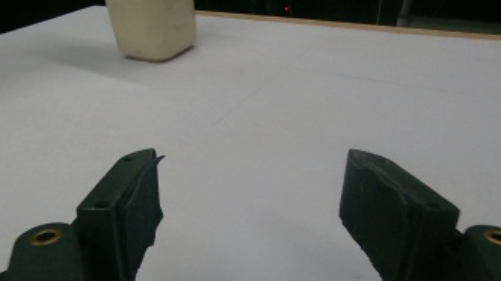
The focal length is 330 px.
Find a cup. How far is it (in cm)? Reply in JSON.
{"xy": [151, 18], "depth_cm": 34.6}
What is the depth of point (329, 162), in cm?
21.2
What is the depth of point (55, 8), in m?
0.85
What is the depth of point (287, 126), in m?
0.25
